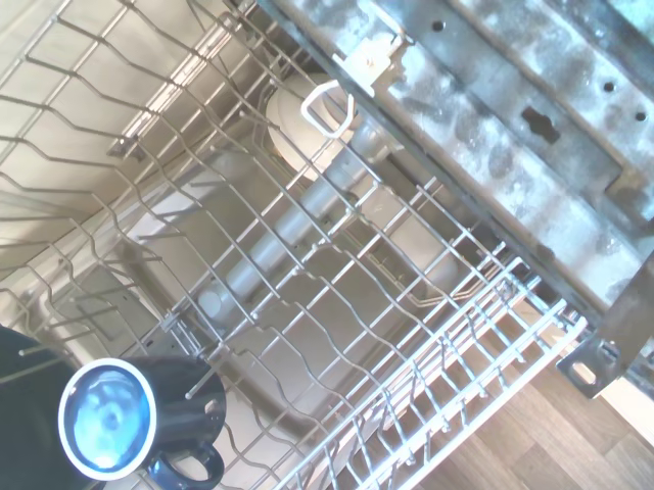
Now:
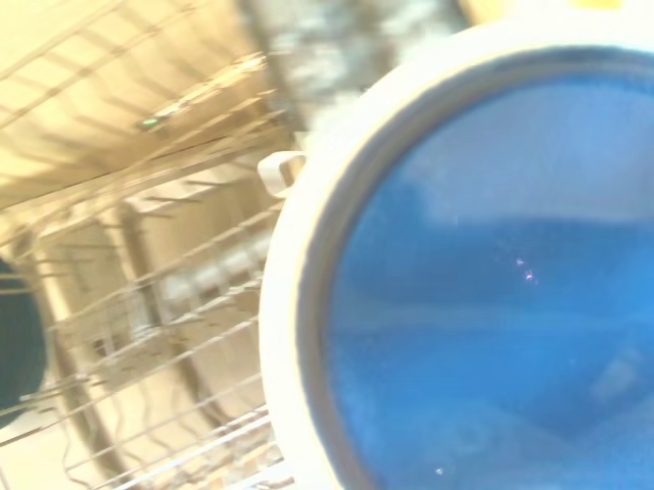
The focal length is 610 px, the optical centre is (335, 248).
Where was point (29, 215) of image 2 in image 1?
[28, 287]
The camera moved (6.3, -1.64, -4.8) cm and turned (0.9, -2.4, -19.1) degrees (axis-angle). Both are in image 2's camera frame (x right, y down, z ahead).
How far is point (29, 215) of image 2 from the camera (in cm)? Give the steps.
In image 1: (28, 287)
Lens distortion: small
With the camera's turn undone = (28, 287) rotated by (-0.9, 2.4, 19.1) degrees = (61, 199)
Disparity in x = 61 − 29 = 32 px
Pixels from centre = 61 − 335 = -274 px
Depth = (focal length × move right − pixels from centre × move ahead) / disparity = (610 × 6.3 − (-274) × (-4.8)) / 32 = (3843 − 1315.2) / 32 = 2527.8 / 32 = 79.0 cm
